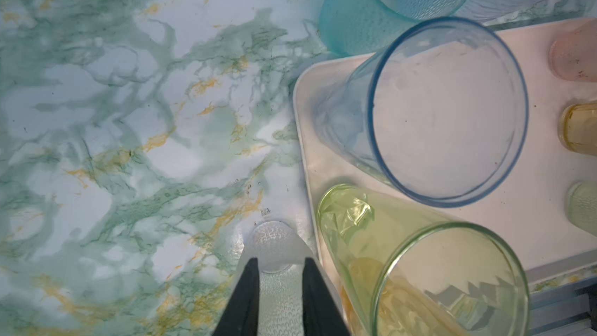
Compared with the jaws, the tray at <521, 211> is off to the right.
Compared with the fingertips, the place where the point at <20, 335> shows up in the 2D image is lower.
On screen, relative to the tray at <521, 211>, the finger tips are lower.
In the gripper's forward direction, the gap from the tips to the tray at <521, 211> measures 0.147 meters.
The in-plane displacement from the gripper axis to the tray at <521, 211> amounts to 0.289 meters to the right and 0.114 meters down.
